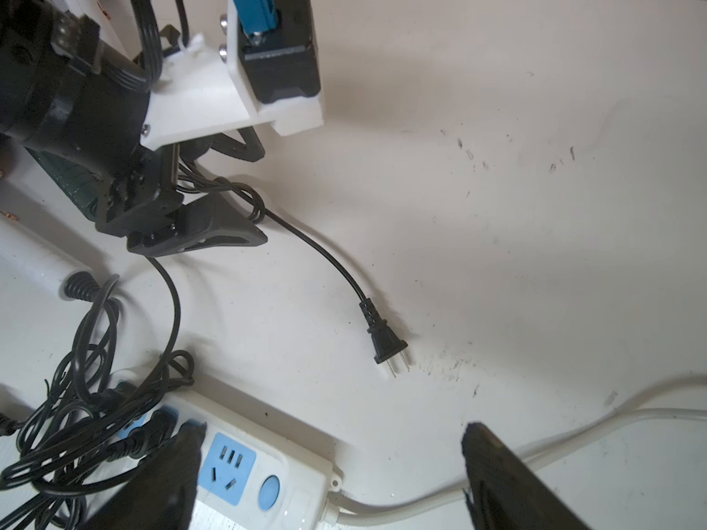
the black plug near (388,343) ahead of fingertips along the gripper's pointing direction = 13 centimetres
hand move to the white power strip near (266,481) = Left: 4 centimetres / down: 13 centimetres / forward: 7 centimetres
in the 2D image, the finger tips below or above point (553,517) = Above
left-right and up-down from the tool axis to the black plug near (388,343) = Right: 5 centimetres / down: 7 centimetres
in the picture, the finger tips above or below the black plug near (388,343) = Below
